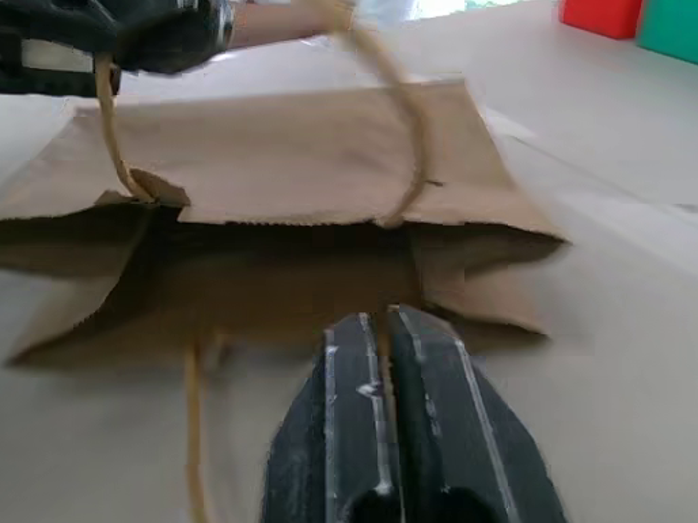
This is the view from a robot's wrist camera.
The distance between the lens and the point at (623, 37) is 21.0 inches.
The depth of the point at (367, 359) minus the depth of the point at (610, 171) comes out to -9.0 inches.
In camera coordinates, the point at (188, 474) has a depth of 6.0 inches.
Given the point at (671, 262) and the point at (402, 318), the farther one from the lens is the point at (671, 262).
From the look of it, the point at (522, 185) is 11.6 inches from the camera.
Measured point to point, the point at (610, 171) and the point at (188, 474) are 10.7 inches apart.
